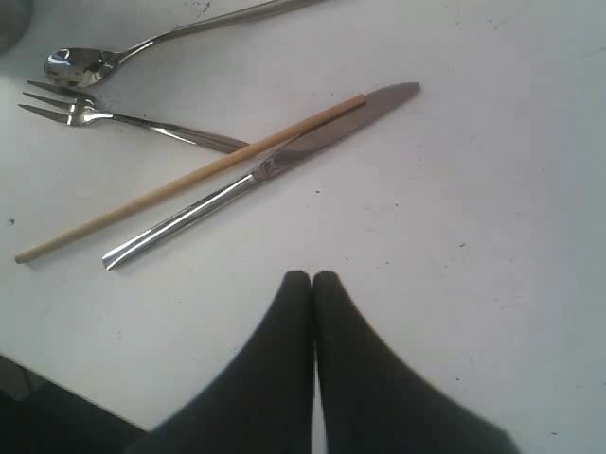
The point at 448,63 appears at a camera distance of 0.266 m.
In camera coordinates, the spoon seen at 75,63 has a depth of 0.311 m.
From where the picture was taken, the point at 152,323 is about 0.274 m away.
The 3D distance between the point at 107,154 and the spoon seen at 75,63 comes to 0.067 m.
